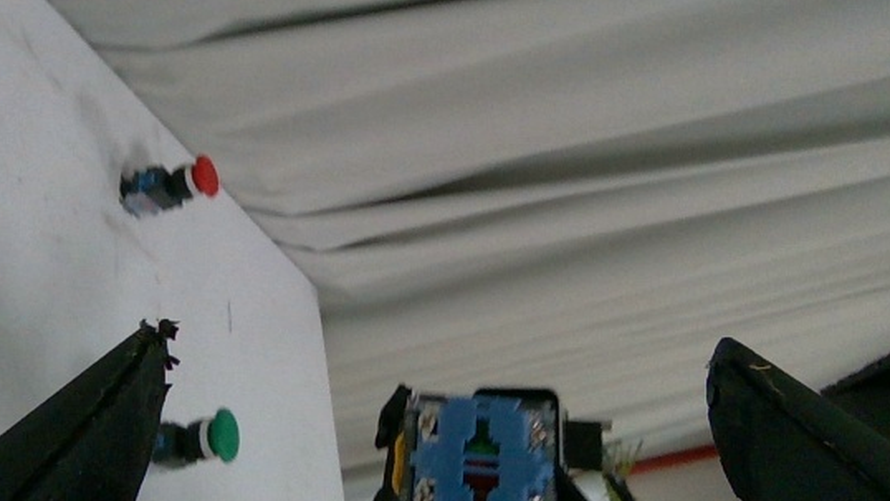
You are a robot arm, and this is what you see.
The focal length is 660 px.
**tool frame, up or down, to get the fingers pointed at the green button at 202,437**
Down.

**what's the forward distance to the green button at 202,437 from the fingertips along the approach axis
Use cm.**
23.6 centimeters.

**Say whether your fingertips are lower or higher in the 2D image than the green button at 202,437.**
Higher.

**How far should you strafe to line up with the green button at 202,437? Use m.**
Left 0.128 meters.

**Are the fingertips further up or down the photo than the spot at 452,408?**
Up.

